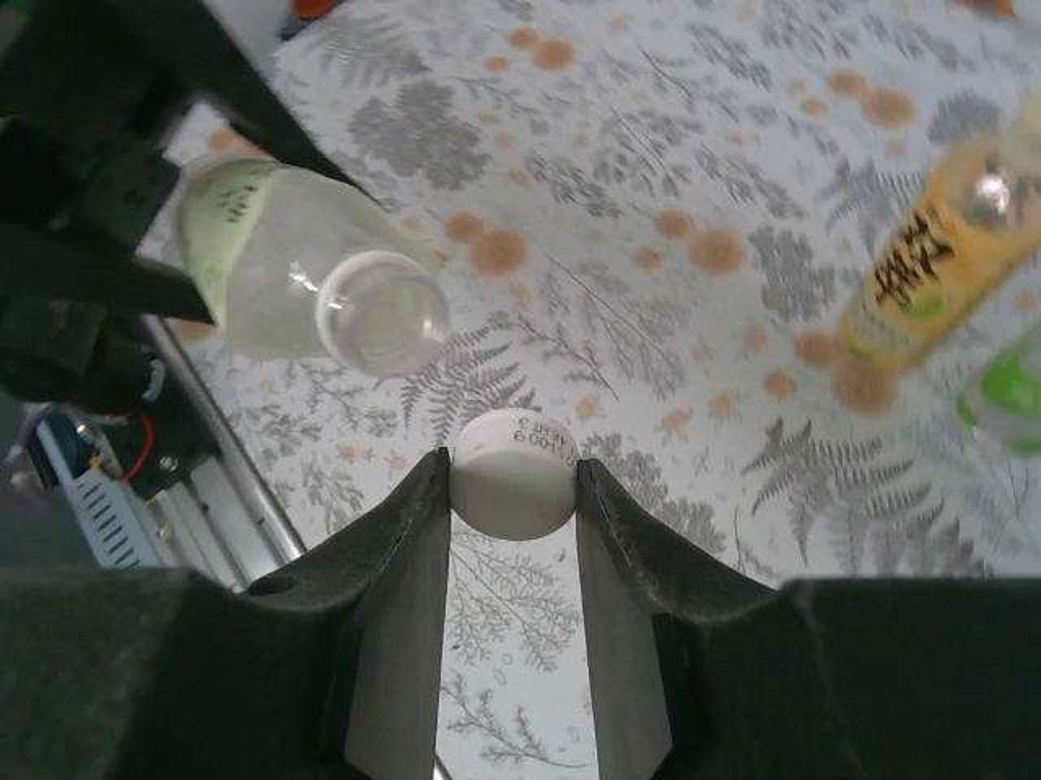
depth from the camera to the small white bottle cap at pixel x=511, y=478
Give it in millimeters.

About 137 millimetres.

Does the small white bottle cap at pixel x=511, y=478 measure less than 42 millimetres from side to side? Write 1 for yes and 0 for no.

1

